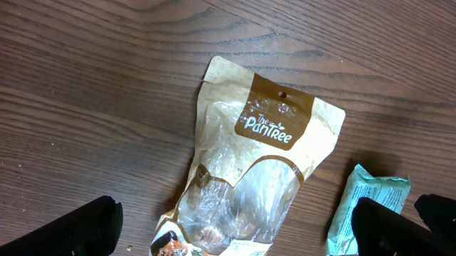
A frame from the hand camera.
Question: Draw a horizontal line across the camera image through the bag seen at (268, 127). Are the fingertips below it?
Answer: yes

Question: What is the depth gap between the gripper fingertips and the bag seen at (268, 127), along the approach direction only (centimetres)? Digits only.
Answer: 13.2

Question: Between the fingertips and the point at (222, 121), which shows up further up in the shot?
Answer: the point at (222, 121)

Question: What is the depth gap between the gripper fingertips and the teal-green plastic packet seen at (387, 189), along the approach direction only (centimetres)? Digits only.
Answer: 12.7

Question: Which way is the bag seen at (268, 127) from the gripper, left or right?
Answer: right

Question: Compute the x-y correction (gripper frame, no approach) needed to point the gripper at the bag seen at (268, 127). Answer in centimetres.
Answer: 3.8 right and 2.6 down

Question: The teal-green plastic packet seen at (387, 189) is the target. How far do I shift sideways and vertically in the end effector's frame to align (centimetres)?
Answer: 17.5 right and 9.9 down

